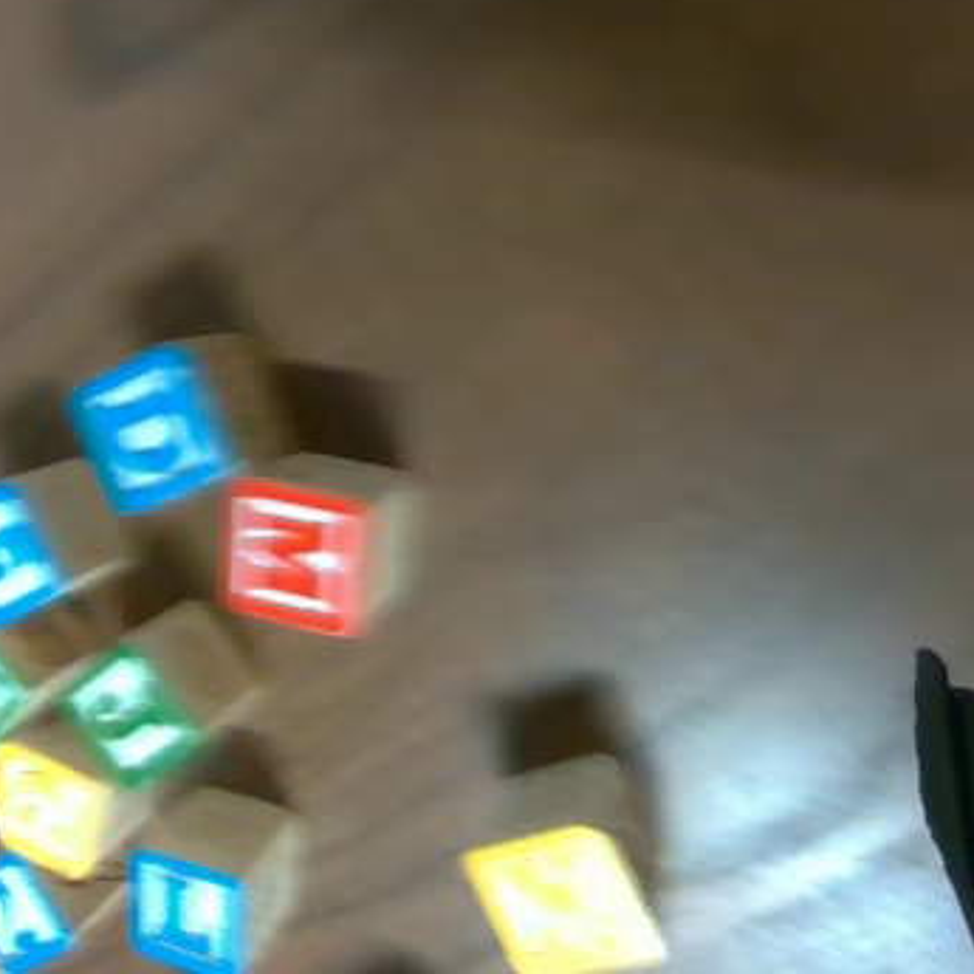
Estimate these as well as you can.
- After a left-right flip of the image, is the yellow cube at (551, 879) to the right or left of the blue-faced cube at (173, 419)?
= left
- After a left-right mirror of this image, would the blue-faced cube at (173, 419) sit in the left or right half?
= right
